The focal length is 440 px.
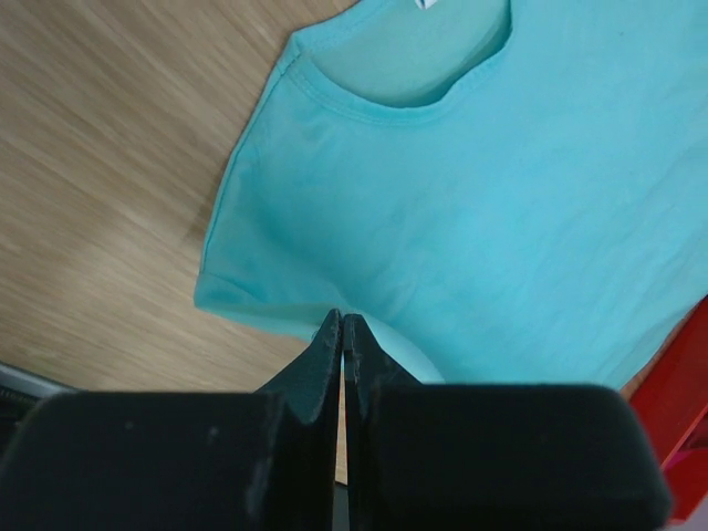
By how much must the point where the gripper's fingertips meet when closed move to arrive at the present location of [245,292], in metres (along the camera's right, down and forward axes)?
(-0.062, -0.003, 0.110)

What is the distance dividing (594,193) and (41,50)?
0.398 meters

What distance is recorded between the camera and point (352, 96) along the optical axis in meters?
0.247

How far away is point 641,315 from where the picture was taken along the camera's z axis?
1.678ft

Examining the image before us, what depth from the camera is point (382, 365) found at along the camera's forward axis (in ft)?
0.315

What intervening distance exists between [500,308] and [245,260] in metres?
0.238

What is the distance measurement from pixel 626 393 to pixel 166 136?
64.3 centimetres

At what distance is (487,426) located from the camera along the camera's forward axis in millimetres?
32

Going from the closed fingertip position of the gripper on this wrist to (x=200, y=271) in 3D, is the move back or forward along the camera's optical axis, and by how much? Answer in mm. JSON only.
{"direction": "forward", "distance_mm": 96}

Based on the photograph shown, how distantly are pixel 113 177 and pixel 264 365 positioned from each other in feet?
0.499

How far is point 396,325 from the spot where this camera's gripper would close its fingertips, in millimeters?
194

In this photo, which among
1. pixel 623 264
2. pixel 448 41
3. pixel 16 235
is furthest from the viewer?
pixel 623 264

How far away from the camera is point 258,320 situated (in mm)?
251

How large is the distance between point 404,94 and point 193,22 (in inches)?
4.82

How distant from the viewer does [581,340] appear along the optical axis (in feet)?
1.552

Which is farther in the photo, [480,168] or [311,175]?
[480,168]

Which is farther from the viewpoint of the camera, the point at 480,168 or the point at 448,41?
the point at 480,168

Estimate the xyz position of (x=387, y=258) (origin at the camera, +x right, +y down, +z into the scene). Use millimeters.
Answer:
(23, -7, 308)

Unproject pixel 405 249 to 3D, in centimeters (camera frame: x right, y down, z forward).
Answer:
(3.6, -1.3, 31.1)

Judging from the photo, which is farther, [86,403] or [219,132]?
[219,132]

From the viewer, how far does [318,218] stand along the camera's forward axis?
27.0 centimetres

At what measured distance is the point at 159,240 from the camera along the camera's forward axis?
0.233 metres

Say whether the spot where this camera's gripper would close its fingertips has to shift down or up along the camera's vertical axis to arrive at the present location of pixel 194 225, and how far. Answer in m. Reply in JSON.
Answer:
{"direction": "up", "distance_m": 0.042}

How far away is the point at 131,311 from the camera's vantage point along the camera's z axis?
0.241 metres

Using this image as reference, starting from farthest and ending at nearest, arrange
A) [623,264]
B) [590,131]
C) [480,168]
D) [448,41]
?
[623,264]
[590,131]
[480,168]
[448,41]

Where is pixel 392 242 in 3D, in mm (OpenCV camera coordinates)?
(26, -17, 303)

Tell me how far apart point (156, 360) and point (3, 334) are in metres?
0.075
